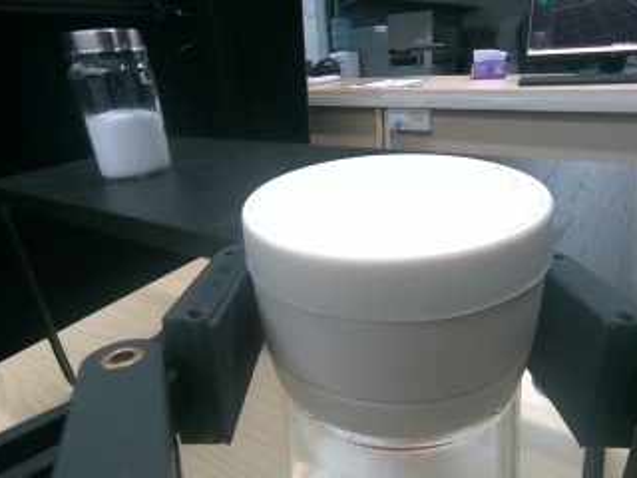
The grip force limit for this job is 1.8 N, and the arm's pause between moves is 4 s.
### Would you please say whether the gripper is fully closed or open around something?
The gripper is open, with its fingers apart on either side of a white-topped container.

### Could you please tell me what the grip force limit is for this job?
The grip force limit for this job is 1.8 N.

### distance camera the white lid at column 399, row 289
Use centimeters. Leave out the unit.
6.1

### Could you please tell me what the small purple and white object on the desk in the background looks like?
It looks like a tissue box.

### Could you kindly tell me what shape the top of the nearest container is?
The top of the nearest container is round.

